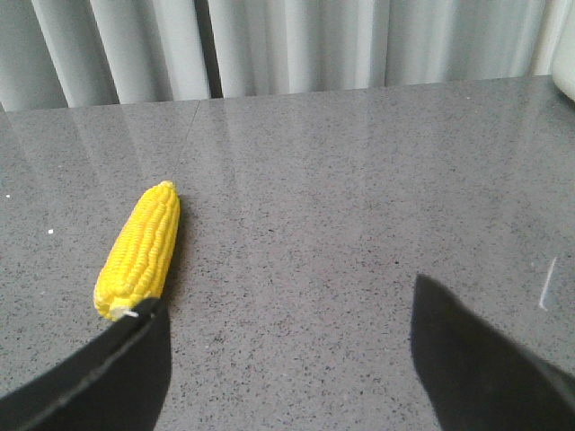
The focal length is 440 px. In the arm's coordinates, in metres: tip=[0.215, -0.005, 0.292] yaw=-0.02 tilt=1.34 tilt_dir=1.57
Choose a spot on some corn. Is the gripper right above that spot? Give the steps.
Corn: pixel (132, 274)
Where the gripper would land: below the picture
Gap right in the picture ≈ -0.134 m
Gap up in the picture ≈ 0.172 m
Picture right, in the arm's axes = (cos(yaw), sin(yaw)) = (cos(-0.02), sin(-0.02)) = (1.000, -0.020)
Picture up, in the arm's axes = (-sin(yaw), cos(yaw)) = (0.020, 1.000)
Move = gap right × picture right + gap up × picture up = -0.134 × (1.000, -0.020) + 0.172 × (0.020, 1.000) = (-0.131, 0.175) m
Goal = tip + move = (0.215, -0.005) + (-0.131, 0.175) = (0.084, 0.170) m
Length of the move = √((-0.131)² + 0.175²) = 0.219 m
Lined up (within 0.02 m)? 0.219 ≥ 0.02, so no
